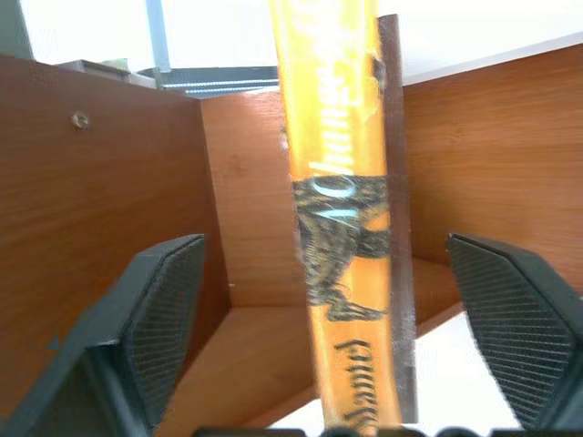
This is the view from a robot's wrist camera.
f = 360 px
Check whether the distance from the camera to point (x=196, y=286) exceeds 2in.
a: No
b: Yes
b: Yes
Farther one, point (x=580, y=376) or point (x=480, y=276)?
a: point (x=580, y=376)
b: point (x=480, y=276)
b: point (x=480, y=276)
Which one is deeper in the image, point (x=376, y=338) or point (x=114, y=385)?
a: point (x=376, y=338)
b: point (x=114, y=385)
a: point (x=376, y=338)
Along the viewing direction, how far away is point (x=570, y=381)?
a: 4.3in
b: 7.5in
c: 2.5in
c: 2.5in
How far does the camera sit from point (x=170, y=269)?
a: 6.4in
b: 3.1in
b: 3.1in
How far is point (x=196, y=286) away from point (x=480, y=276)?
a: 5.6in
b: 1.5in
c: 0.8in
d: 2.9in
d: 2.9in
